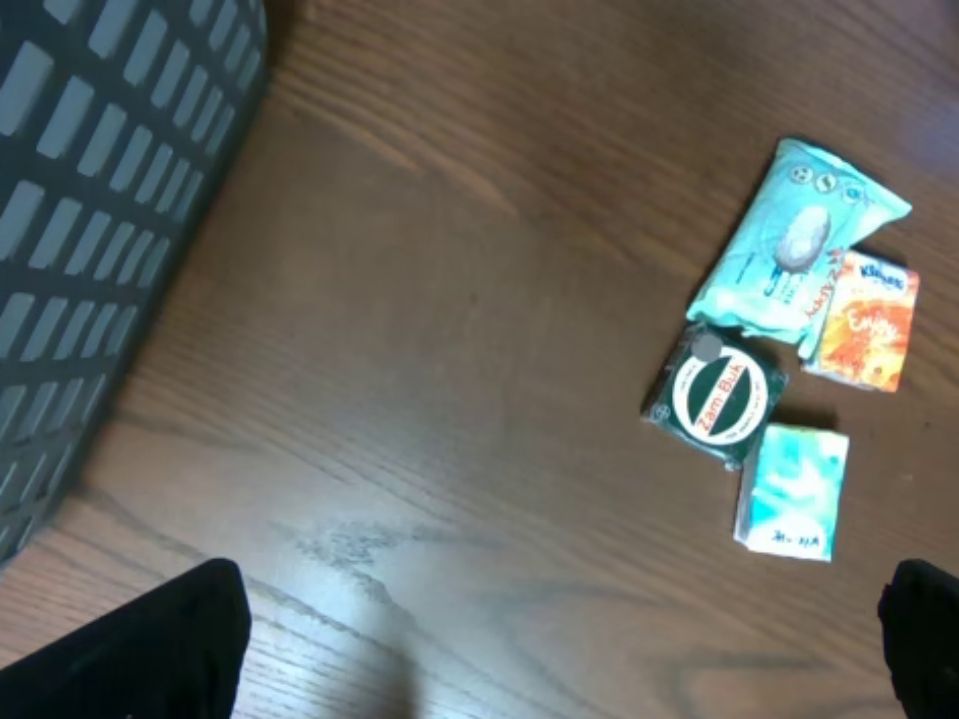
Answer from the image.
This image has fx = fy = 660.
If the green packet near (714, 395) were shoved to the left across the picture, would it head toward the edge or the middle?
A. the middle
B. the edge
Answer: A.
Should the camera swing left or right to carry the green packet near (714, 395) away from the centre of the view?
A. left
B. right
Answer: A.
